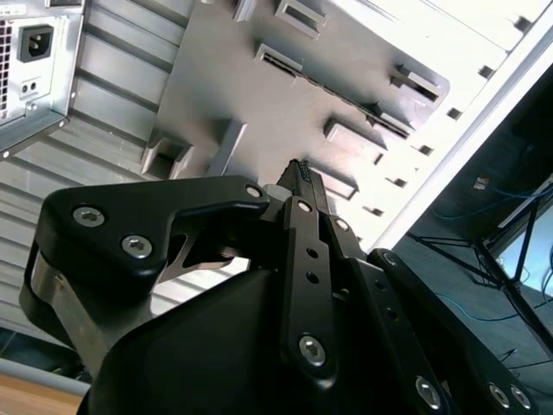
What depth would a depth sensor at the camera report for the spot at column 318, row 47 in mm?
276 mm
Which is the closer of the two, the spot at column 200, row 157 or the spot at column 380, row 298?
the spot at column 380, row 298
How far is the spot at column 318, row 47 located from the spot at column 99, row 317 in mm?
264 mm
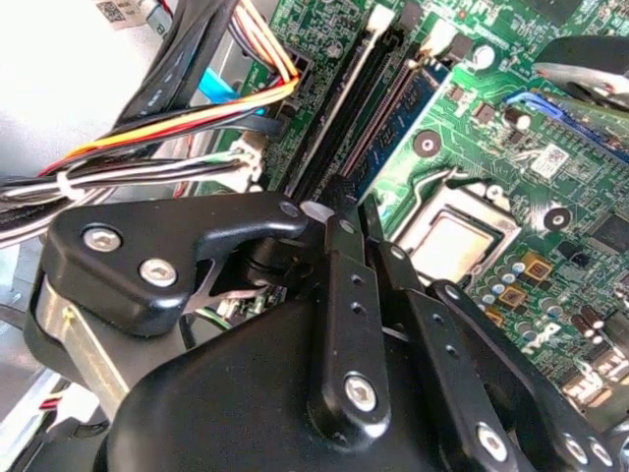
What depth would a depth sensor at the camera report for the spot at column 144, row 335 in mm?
73 mm
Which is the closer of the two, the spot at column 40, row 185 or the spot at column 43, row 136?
the spot at column 40, row 185
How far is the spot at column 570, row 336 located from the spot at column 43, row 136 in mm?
298 mm
